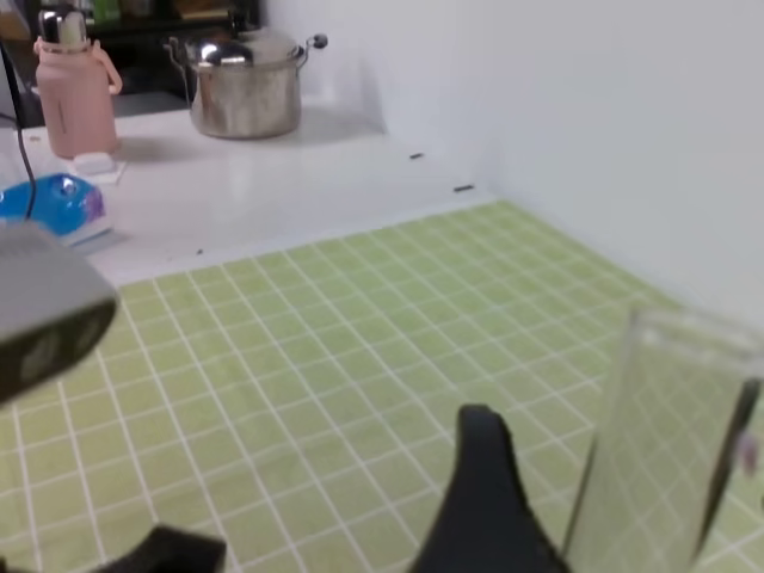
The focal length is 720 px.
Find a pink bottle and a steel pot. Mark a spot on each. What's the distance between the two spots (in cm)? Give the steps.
Pink bottle: at (78, 78), depth ≈ 111.6 cm
Steel pot: at (242, 80), depth ≈ 120.8 cm
Difference in the image plane ≈ 23.6 cm
Depth difference = 120.8 - 111.6 = 9.2 cm
Distance = sqrt(difference in the image plane^2 + depth difference^2) = sqrt(23.6^2 + 9.2^2) = 25.3 cm
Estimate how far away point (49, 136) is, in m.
1.171
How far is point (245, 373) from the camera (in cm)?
67.5
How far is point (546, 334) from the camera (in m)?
0.736
